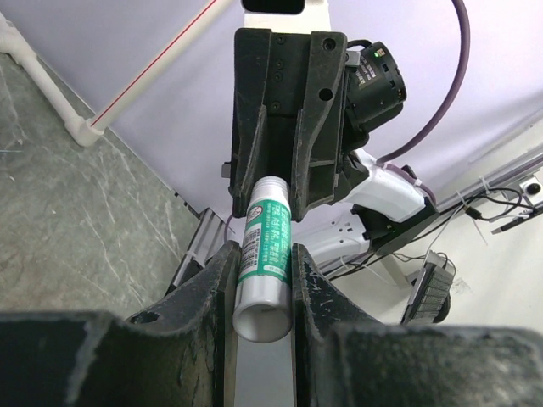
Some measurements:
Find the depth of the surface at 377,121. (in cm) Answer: Around 32.8 cm.
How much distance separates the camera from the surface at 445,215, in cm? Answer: Around 79.3 cm.
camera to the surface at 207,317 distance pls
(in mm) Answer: Around 76 mm.
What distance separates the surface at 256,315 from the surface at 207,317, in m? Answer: Around 0.010 m.
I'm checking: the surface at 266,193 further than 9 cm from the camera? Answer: Yes.
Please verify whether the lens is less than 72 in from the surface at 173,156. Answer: Yes.
